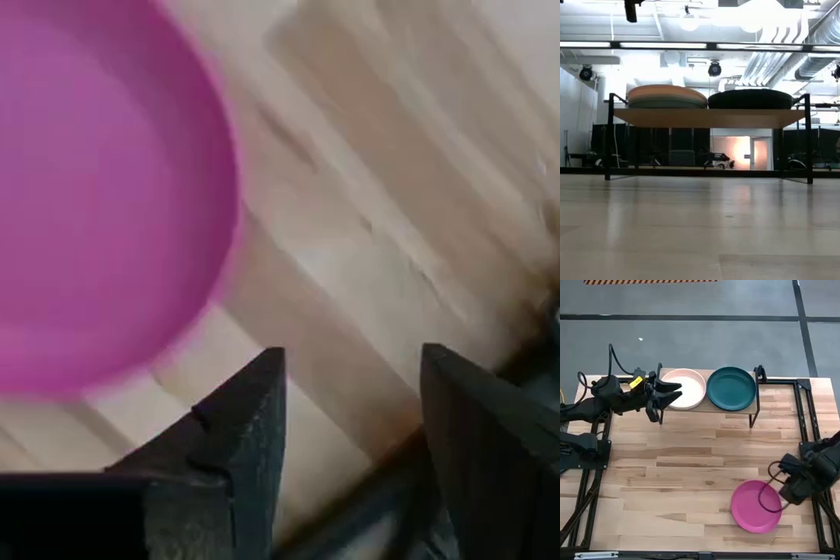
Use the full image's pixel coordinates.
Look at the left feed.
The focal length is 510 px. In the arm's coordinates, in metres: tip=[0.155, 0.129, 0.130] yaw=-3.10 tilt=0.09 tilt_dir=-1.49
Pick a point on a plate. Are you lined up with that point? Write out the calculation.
Plate: pixel (3, 187)
Going straight down, the gripper lands at: (329, 240)
Gap right in the image ≈ -0.153 m
Gap up in the image ≈ 0.027 m
Image right, in the arm's axes = (cos(yaw), sin(yaw)) = (cos(-3.10), sin(-3.10)) = (-0.999, -0.042)
Image up, in the arm's axes = (-sin(yaw), cos(yaw)) = (0.042, -0.999)
Move = gap right · image right + gap up · image up = -0.153 · (-0.999, -0.042) + 0.027 · (0.042, -0.999) = (0.154, -0.021) m
Goal = tip + move = (0.155, 0.129) + (0.154, -0.021) = (0.309, 0.108) m
Length of the move = √(0.154² + (-0.021)²) = 0.155 m
Lined up (within 0.02 m)? 0.155 ≥ 0.02, so no
